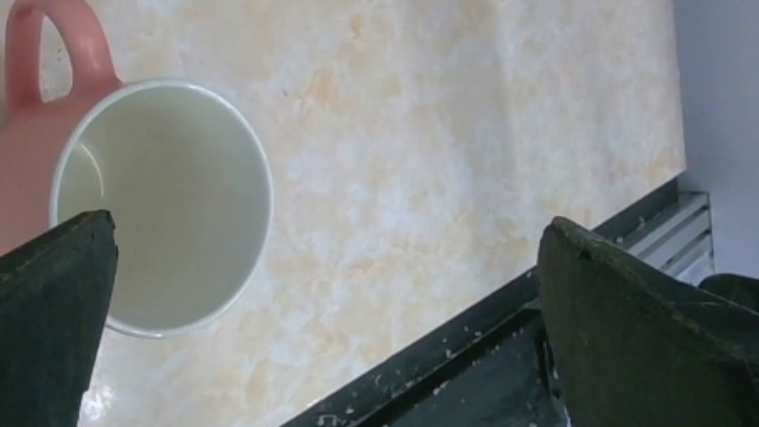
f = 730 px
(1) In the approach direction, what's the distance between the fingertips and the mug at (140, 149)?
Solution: 10.0cm along the approach axis.
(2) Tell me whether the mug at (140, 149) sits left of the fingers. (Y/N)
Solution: Y
